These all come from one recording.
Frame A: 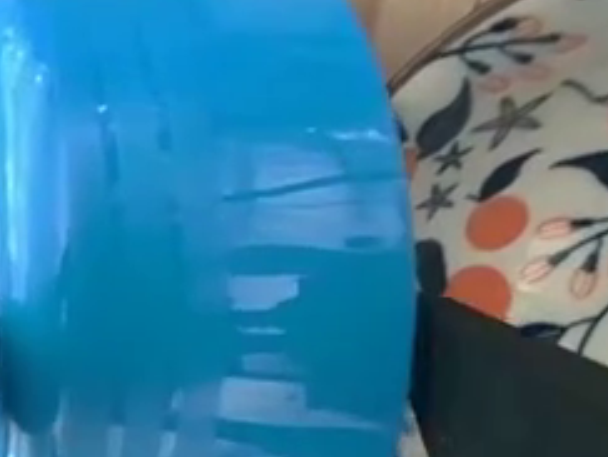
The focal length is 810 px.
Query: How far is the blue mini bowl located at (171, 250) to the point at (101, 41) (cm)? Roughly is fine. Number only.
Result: 3
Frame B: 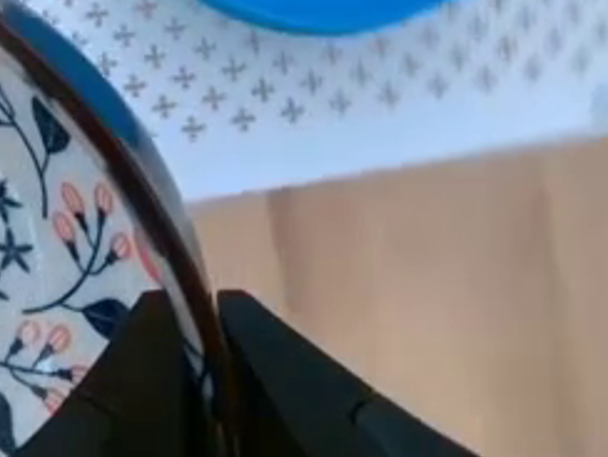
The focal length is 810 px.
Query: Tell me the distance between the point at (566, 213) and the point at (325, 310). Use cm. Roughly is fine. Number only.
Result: 13
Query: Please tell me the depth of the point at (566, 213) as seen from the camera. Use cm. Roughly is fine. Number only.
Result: 44
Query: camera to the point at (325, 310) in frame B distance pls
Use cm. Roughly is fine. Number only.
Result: 41
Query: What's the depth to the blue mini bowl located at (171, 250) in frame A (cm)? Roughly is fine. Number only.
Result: 9
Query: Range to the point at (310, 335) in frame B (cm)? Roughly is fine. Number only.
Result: 41
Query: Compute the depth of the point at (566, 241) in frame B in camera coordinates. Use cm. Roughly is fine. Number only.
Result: 44
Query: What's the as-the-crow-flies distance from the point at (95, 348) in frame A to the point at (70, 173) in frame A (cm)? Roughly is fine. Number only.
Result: 2
